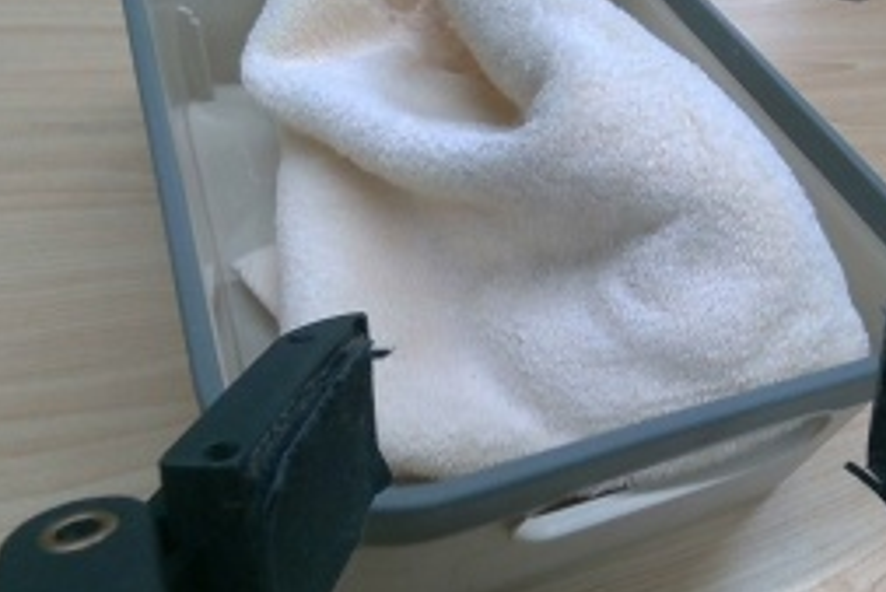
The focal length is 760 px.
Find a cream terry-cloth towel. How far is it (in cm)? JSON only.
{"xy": [544, 204], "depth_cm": 19.1}
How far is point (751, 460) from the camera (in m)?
0.197
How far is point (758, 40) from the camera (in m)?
0.470
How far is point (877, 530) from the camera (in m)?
0.255
